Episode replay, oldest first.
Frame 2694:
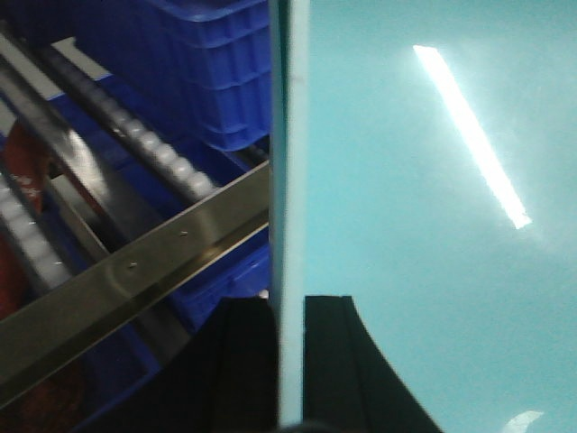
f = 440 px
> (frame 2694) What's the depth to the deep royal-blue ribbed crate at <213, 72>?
Around 47.6 cm
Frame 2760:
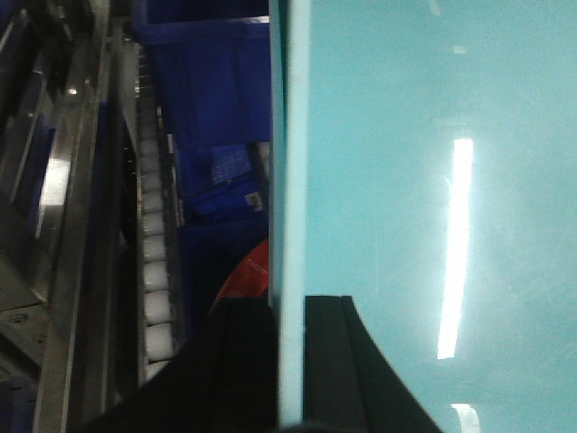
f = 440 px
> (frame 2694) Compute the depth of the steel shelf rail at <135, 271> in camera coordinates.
Around 43.4 cm
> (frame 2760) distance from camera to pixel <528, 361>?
Around 19.7 cm
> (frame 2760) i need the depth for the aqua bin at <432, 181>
Around 19.4 cm
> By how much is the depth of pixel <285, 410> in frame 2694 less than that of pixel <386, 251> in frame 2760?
11.8 cm
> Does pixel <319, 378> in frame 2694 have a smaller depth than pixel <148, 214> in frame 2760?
Yes
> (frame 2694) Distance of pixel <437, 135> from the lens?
Around 18.5 cm
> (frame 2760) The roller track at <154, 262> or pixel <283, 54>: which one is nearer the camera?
Pixel <283, 54>
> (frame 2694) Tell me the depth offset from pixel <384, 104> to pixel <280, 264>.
Around -8.6 cm
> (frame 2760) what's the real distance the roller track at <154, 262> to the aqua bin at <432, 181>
Around 39.4 cm
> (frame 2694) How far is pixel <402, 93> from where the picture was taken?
Around 18.5 cm
